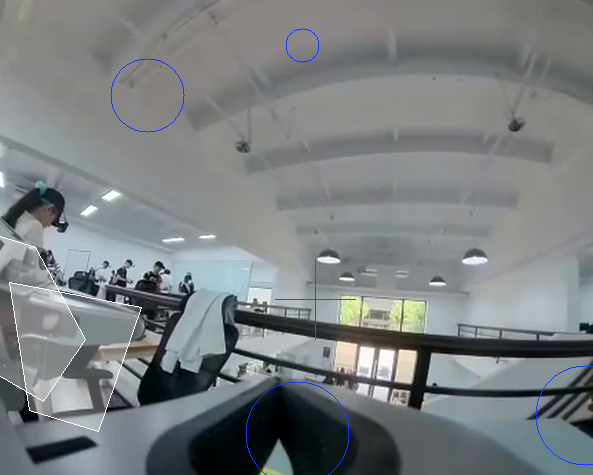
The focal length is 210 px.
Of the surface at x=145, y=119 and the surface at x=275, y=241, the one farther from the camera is the surface at x=275, y=241.
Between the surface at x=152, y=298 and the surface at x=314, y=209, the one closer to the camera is the surface at x=152, y=298.
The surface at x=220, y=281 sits 5.38 m from the camera.
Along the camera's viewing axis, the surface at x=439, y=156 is 3.15 m out.
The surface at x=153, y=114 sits 2.38 m from the camera.
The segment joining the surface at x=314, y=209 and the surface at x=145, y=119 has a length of 3.83 m.
